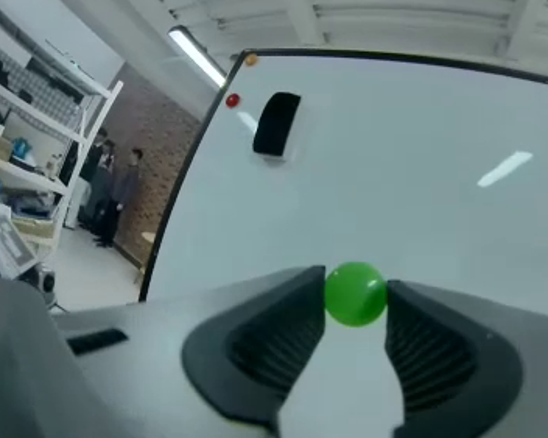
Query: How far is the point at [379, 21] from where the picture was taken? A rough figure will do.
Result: 1210 millimeters
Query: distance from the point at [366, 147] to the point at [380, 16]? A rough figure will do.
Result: 1685 millimeters
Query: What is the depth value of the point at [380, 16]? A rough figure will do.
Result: 1163 millimeters
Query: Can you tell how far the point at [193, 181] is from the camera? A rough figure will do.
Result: 451 millimeters
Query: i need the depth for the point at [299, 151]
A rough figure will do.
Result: 362 millimeters
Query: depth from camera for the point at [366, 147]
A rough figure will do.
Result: 314 millimeters
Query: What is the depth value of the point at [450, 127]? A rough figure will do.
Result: 257 millimeters
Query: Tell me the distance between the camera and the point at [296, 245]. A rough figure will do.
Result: 340 millimeters
